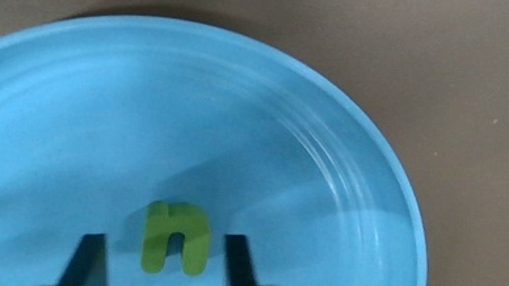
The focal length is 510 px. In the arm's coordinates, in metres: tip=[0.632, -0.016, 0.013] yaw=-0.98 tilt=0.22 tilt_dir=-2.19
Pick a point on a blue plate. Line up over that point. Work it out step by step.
Blue plate: at (41, 139)
Going straight down, the gripper lands at: (163, 248)
Gap right in the picture ≈ -0.037 m
Gap up in the picture ≈ 0.039 m
Picture right, in the arm's axes = (cos(yaw), sin(yaw)) = (cos(-0.98), sin(-0.98)) = (0.557, -0.830)
Picture up, in the arm's axes = (-sin(yaw), cos(yaw)) = (0.830, 0.557)
Move = gap right × picture right + gap up × picture up = -0.037 × (0.557, -0.830) + 0.039 × (0.830, 0.557) = (0.012, 0.052) m
Target = tip + move = (0.632, -0.016) + (0.012, 0.052) = (0.644, 0.036) m
Distance to move = √(0.012² + 0.052²) = 0.053 m
Lined up before the move (within 0.02 m)? 0.053 ≥ 0.02, so no
